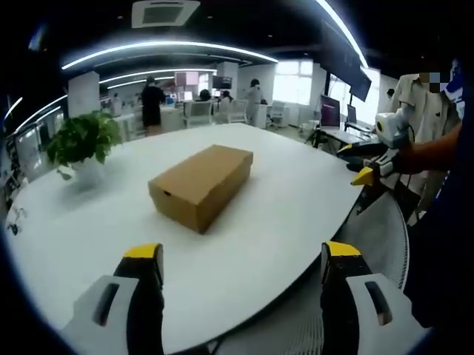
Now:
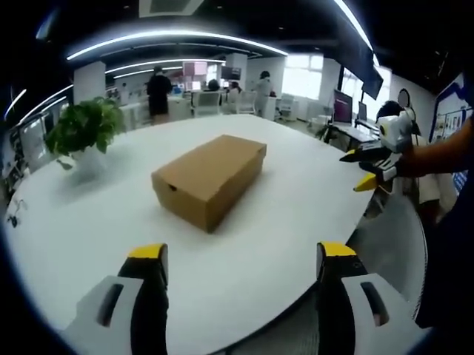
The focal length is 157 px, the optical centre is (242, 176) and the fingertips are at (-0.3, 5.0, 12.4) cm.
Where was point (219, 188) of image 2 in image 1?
[208, 192]
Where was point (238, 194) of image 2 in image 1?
[228, 198]
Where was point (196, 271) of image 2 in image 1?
[190, 268]
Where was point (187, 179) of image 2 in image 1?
[180, 185]
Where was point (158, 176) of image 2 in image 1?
[154, 184]
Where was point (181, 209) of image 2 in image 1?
[175, 213]
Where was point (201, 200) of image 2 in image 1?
[192, 203]
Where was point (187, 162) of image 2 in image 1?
[180, 170]
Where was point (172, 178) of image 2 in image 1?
[166, 185]
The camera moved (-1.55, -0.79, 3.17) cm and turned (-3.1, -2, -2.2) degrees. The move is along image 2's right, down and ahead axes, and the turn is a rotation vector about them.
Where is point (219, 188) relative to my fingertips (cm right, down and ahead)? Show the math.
In image 1: (208, 192)
Lens distortion: small
Corrected for the turn = (208, 192) rotated by (3.1, 2, 2.2) degrees = (213, 182)
Disparity in x = 213 - 219 = -6 px, too small to triangulate
Estimated depth: about 27.4 cm
Right of the camera = (x - centre x) * depth / focal length = (219 - 242) * 27.4 / 157 = -4.0 cm
Down from the camera = (y - centre y) * depth / focal length = (188 - 176) * 27.4 / 157 = 2.1 cm
From the fingertips = (right, down, depth) - fingertips = (-4.0, 2.1, 27.4) - (-0.3, 5.0, 12.4) = (-3.7, -2.9, 15.0) cm
If I closed now, would that point be between the fingertips? no
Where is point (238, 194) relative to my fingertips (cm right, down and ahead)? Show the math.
In image 1: (228, 198)
Lens distortion: small
Corrected for the turn = (228, 198) rotated by (3.1, 2, 2.2) degrees = (233, 189)
Disparity in x = 233 - 238 = -5 px, too small to triangulate
Estimated depth: about 37.7 cm
Right of the camera = (x - centre x) * depth / focal length = (238 - 242) * 37.7 / 157 = -1.0 cm
Down from the camera = (y - centre y) * depth / focal length = (194 - 176) * 37.7 / 157 = 4.3 cm
From the fingertips = (right, down, depth) - fingertips = (-1.0, 4.3, 37.7) - (-0.3, 5.0, 12.4) = (-0.7, -0.7, 25.3) cm
If I closed now, would that point be between the fingertips? no
